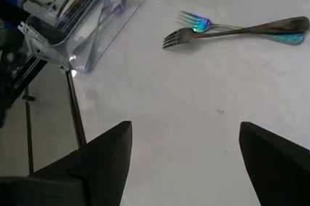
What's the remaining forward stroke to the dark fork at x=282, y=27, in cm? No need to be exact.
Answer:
18 cm
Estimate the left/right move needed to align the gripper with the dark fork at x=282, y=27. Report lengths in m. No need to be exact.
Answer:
Right by 0.12 m
